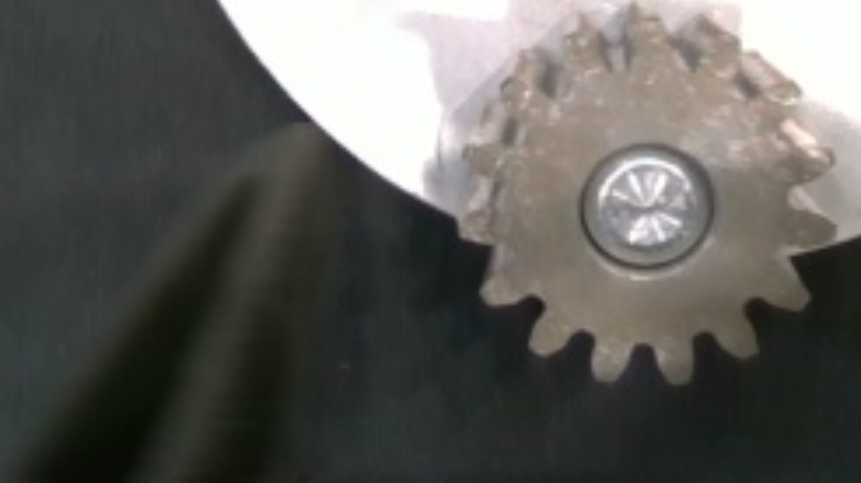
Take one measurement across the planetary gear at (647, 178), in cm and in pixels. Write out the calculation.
True span ≈ 3.6 cm
Opposite edges: (640, 349), (655, 14)
Apparent span = √((655 − 640)² + (349 − 14)²) = 335 px
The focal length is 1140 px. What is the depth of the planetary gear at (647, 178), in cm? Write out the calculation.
Distance from the camera = focal length × true span / apparent span = 1140 × 3.6 / 335 = 12.3 cm
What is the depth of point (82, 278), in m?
0.168
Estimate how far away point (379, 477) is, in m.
0.176
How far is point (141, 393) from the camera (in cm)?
9.2
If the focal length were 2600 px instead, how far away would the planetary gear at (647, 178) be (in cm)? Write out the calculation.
Distance from the camera = focal length × true span / apparent span = 2600 × 3.6 / 335 = 27.9 cm
